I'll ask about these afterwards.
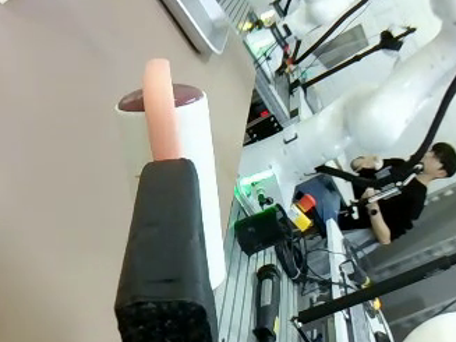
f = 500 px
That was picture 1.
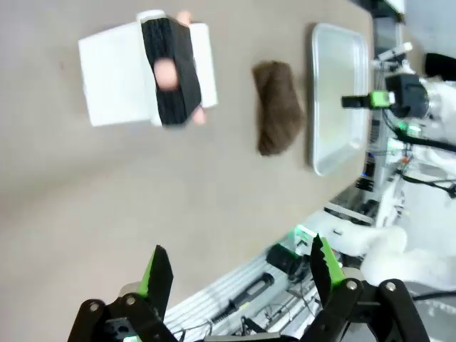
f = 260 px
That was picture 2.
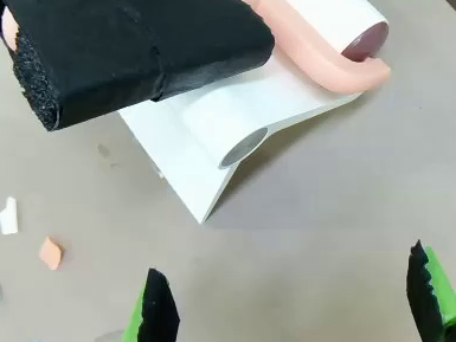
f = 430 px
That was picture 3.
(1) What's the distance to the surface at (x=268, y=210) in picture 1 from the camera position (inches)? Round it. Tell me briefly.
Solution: Approximately 43 inches.
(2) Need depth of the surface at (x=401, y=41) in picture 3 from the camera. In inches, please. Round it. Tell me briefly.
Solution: 9 inches.
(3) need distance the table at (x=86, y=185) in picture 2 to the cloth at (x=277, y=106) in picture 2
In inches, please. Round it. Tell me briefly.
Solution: Around 13 inches.
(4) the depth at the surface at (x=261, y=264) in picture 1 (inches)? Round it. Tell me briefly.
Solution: Roughly 43 inches.
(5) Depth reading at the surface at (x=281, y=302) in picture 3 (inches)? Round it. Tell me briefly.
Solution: Somewhere near 9 inches.
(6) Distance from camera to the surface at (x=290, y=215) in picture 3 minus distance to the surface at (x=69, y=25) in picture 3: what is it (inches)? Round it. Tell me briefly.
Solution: Around 5 inches, I think.
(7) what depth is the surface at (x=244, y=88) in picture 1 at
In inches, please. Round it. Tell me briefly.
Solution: It's about 42 inches away.
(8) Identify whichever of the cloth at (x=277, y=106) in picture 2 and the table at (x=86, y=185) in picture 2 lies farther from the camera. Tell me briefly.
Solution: The cloth is the farther one.
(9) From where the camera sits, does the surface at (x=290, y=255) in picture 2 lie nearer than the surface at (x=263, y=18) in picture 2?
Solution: no
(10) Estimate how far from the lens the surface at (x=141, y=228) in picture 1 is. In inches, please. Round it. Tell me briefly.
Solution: Maybe 4 inches.
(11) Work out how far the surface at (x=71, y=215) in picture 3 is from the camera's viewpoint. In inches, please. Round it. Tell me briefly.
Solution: Somewhere near 11 inches.
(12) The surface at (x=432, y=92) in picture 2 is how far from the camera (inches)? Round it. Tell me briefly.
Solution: I'd estimate 14 inches.
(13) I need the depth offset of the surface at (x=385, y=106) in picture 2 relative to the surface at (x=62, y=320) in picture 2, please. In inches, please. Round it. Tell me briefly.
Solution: The surface at (x=385, y=106) in picture 2 sits 3 inches further back.
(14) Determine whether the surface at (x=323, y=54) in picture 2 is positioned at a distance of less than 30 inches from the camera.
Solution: yes
